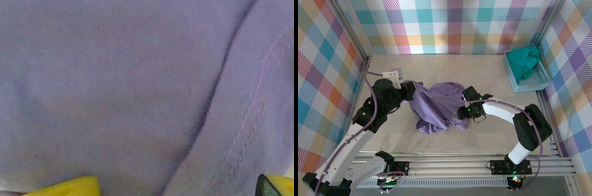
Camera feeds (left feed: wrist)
1. Starting from the current fingertip position, how should the arm move in the gripper frame to reach the t-shirt at (104, 38)?
2.2 cm to the left, 4.7 cm up and 1.4 cm forward
